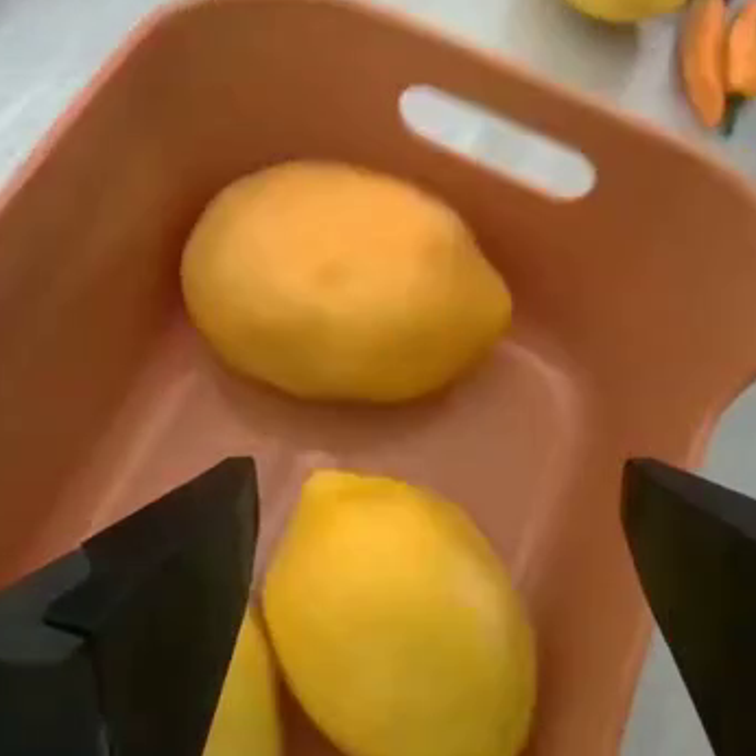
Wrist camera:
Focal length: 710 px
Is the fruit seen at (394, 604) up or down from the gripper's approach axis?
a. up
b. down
b
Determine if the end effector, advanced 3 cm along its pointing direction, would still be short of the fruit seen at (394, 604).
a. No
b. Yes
a
